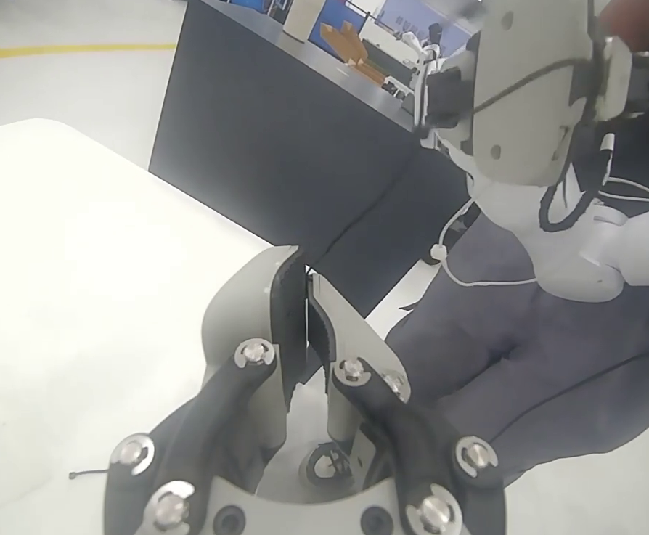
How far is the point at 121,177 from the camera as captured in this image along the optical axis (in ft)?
1.867

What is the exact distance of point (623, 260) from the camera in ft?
1.287

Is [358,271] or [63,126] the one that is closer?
[63,126]

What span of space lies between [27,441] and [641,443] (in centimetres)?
352.0

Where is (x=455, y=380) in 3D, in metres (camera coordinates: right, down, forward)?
(0.239, 0.206, 0.632)

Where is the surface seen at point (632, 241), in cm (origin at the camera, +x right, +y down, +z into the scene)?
(34.1, -2.9, 38.4)

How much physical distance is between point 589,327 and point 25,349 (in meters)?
0.673

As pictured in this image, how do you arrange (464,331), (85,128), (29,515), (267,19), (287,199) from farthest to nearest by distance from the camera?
1. (85,128)
2. (267,19)
3. (287,199)
4. (464,331)
5. (29,515)

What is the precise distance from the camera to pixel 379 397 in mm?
83

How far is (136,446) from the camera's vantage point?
2.72 inches

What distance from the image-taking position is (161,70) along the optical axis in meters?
2.710

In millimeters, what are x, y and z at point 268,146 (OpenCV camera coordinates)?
(-128, -278, 807)

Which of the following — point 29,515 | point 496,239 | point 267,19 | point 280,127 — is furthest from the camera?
point 267,19

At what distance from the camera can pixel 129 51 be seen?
2653 mm

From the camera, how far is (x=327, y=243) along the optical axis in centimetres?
90.5

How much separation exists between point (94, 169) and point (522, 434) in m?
0.827

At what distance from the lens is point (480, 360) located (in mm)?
601

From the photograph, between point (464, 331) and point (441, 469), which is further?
point (464, 331)

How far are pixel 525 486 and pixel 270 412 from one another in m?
2.054

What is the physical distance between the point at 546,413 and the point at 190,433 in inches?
24.40

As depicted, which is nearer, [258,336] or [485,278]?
[258,336]

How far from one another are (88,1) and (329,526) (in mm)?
4363

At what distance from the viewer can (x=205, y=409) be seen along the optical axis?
77 millimetres
